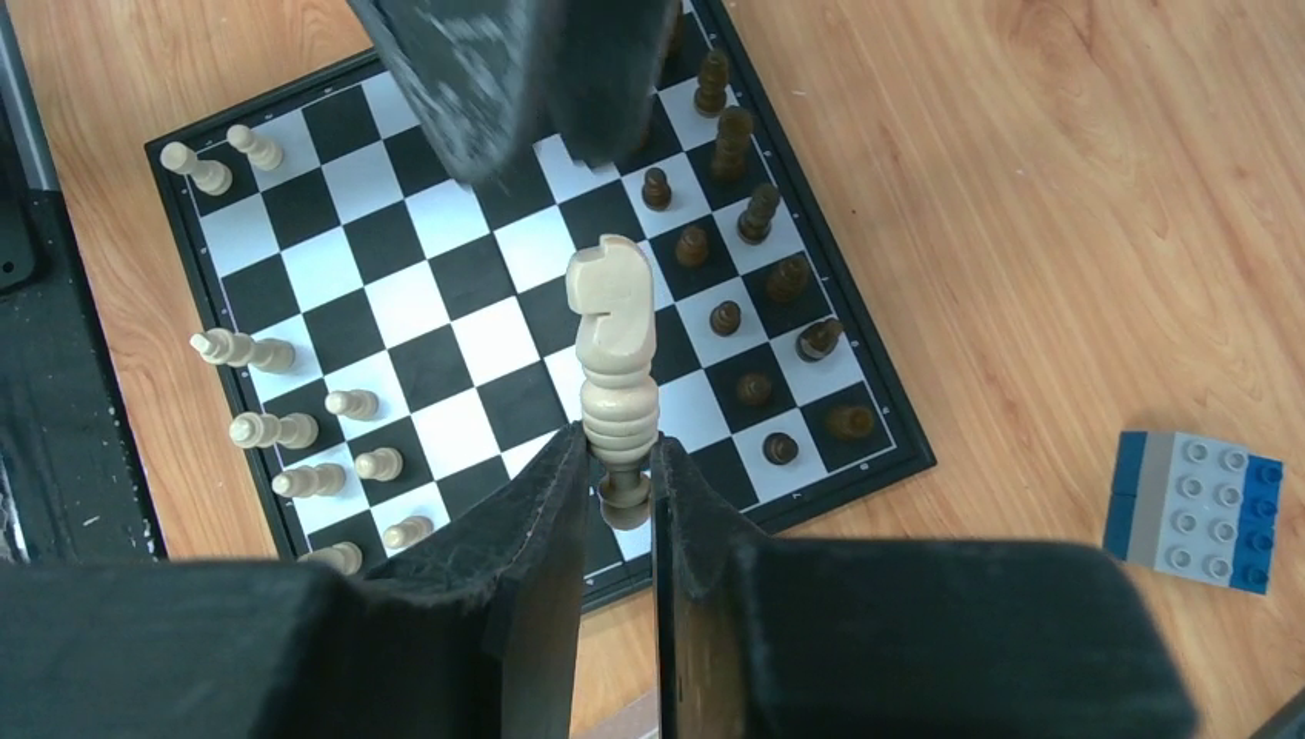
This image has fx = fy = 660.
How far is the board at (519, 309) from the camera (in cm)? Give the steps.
Physical size ≈ 31.4 cm
Opposite edges: (232, 408), (817, 207)
Size in the image = √((817 − 232)² + (408 − 207)²) = 619 px
Distance = focal length × physical size / size in the image = 660 × 31.4 / 619 = 33.5 cm
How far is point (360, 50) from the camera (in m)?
0.38
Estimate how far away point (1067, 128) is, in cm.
35.4
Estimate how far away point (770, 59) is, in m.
0.37
